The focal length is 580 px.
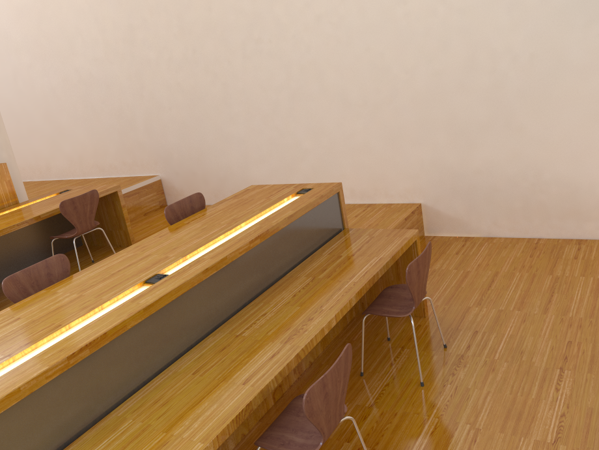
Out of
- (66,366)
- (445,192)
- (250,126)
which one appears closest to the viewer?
(66,366)

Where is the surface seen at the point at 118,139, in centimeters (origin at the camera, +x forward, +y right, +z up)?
(692, -217, 102)

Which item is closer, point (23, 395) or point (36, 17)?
point (23, 395)

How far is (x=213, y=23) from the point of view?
5.68 metres

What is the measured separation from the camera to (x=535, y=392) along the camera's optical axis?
2896 millimetres

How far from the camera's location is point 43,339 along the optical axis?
2292 millimetres

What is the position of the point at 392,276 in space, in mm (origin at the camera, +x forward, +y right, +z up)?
(3843, 621, -340)

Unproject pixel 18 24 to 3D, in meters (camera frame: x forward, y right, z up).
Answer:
(7.13, -3.48, 2.48)

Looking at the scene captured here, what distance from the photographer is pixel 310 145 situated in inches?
220

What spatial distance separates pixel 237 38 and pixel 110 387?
411cm

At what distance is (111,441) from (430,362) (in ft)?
6.18

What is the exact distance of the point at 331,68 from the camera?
5208mm

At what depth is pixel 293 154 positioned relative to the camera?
5731 millimetres

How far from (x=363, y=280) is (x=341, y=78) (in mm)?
2655

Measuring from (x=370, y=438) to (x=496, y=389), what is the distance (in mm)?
723

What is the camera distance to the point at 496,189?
482 centimetres

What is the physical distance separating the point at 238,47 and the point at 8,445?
14.6 feet

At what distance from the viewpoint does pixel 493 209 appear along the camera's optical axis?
489 centimetres

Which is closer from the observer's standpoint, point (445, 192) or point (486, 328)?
point (486, 328)

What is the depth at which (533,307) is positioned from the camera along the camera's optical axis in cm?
371

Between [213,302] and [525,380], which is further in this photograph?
[525,380]

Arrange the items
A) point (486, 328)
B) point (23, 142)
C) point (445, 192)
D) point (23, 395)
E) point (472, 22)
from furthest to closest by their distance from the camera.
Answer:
point (23, 142) > point (445, 192) > point (472, 22) > point (486, 328) > point (23, 395)

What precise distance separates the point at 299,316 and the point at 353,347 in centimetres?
95
